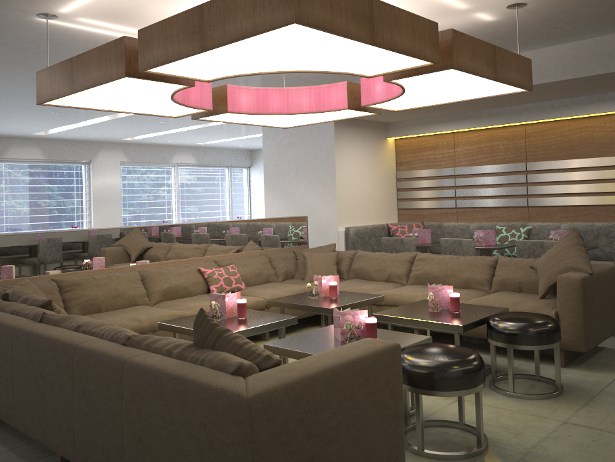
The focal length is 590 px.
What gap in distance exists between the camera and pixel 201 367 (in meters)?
2.04

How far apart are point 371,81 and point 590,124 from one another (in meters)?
3.13

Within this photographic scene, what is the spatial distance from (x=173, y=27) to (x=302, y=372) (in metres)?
1.82

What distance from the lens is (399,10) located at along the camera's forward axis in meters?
2.83

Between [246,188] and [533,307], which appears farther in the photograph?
[246,188]

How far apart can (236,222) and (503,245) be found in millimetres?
2729

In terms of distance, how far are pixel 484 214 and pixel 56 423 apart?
568 centimetres

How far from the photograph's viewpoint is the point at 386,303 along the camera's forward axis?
493cm

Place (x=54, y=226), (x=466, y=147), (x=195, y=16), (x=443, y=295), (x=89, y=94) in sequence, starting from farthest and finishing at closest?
1. (x=54, y=226)
2. (x=466, y=147)
3. (x=443, y=295)
4. (x=89, y=94)
5. (x=195, y=16)

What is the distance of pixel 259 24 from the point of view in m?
2.41

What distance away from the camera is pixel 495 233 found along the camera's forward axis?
270 inches

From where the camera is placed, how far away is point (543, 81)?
5.27 m

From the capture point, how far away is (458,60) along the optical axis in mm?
3274

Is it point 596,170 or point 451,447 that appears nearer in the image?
point 451,447

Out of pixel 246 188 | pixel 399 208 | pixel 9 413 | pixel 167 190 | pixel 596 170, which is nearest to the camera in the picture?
pixel 9 413

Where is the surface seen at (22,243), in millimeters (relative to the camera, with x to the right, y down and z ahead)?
(-2103, 89, 4327)

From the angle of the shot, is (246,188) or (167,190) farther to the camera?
(246,188)

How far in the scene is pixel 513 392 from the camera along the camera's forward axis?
3.50 metres

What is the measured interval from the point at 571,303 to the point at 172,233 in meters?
3.29

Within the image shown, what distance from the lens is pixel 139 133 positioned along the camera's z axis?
10.5 metres

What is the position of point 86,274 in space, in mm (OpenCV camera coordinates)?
(-1762, 344, 4695)

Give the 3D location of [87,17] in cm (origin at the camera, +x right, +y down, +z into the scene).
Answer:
(-153, -147, 394)

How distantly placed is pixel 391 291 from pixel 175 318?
5.93 ft
